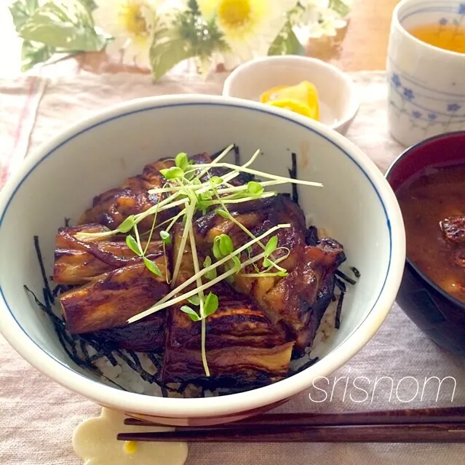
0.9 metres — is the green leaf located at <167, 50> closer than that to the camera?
yes

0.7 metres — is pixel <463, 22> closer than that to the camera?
yes

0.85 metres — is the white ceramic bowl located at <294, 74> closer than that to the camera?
yes

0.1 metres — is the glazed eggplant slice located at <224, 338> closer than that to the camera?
no

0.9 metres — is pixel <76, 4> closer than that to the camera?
yes

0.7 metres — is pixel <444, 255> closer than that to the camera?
yes

